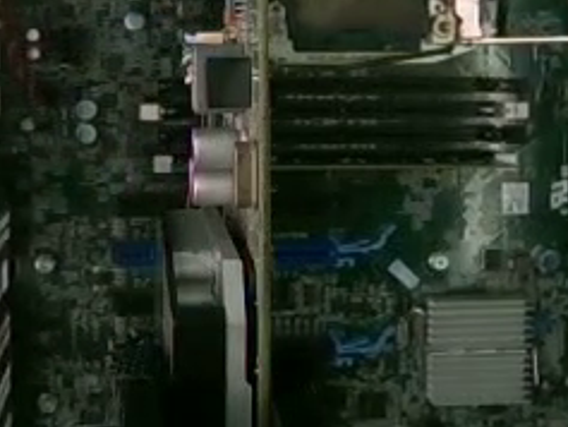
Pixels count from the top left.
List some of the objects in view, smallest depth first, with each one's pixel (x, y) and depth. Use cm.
- blue plastic part: [351, 349]; 38.7 cm
- silver heat sink: [478, 353]; 39.3 cm

